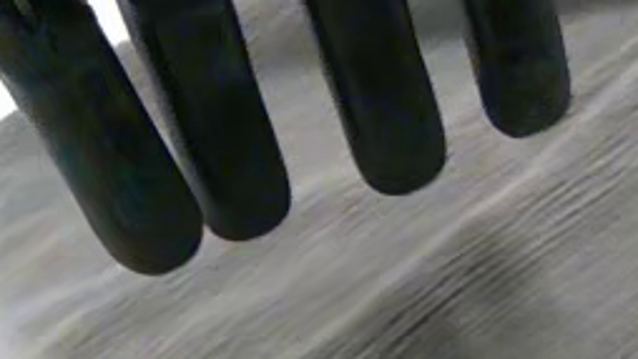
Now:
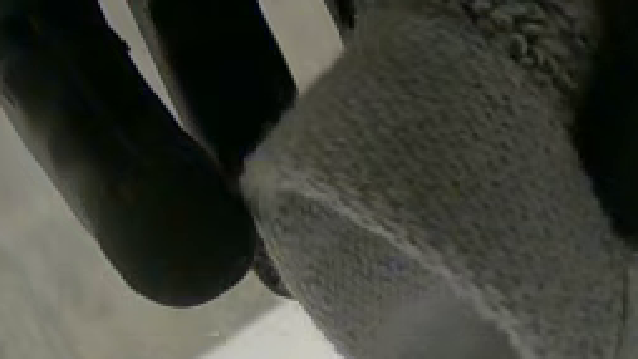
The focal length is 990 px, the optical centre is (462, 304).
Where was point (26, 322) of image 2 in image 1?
out of view
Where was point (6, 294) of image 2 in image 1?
out of view
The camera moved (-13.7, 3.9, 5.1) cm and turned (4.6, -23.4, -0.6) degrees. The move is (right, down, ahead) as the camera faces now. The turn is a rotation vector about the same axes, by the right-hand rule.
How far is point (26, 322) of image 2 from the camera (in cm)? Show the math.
Match in image 1: out of view, so can't triangulate
Depth ≈ 61.7 cm
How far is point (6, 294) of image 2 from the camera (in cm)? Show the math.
Match in image 1: out of view, so can't triangulate
Depth ≈ 60.9 cm
